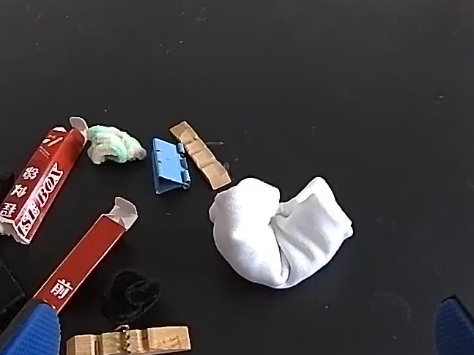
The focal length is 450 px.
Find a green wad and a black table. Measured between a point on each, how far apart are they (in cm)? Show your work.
Green wad: pixel (113, 145), depth ≈ 26.2 cm
Black table: pixel (391, 83), depth ≈ 31.9 cm
Difference in the image plane ≈ 19.5 cm
Depth difference = 31.9 - 26.2 = 5.7 cm
Total distance = sqrt(difference in the image plane^2 + depth difference^2) = sqrt(19.5^2 + 5.7^2) = 20.3 cm
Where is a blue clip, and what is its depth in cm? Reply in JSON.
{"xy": [168, 165], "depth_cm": 25.8}
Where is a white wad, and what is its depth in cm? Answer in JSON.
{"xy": [281, 229], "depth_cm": 20.3}
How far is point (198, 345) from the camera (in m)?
0.197
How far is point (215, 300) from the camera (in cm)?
21.2
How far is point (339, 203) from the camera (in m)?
0.248
